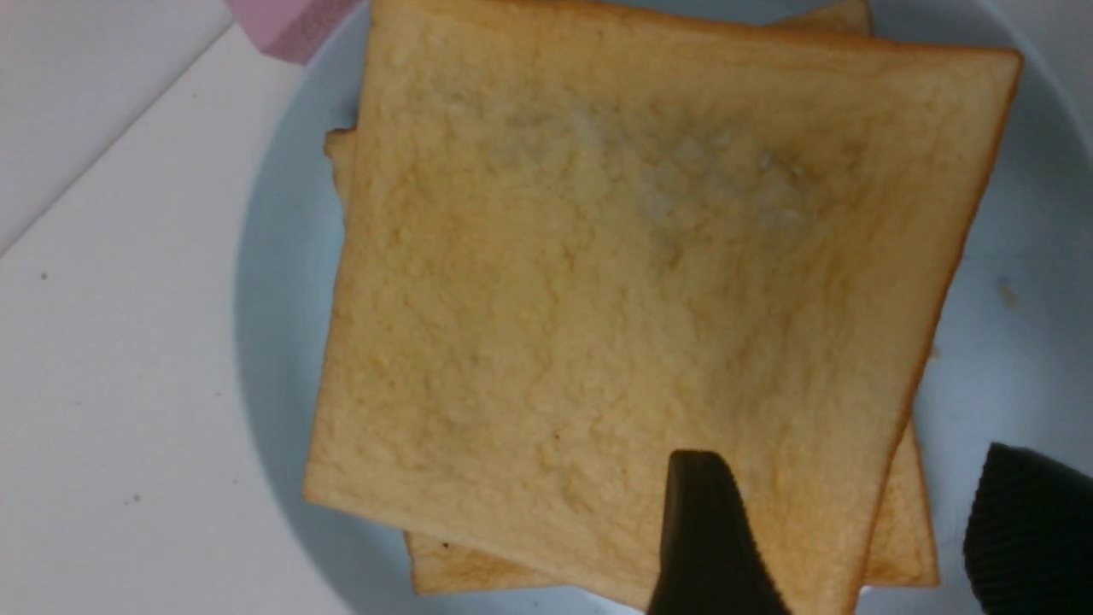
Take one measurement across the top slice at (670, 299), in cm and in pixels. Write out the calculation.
Physical size ≈ 12.3 cm
Opposite edges: (337, 277), (938, 318)
Apparent size = √((938 − 337)² + (318 − 277)²) = 602 px
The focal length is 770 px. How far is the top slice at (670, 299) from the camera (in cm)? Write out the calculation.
Distance from the camera = focal length × physical size ÷ apparent size = 770 × 12.3 ÷ 602 = 15.7 cm
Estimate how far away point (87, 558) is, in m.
0.25
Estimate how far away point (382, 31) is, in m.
0.16
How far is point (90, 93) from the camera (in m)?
0.20
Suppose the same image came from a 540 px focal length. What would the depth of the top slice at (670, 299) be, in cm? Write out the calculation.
Distance from the camera = focal length × physical size ÷ apparent size = 540 × 12.3 ÷ 602 = 11.0 cm
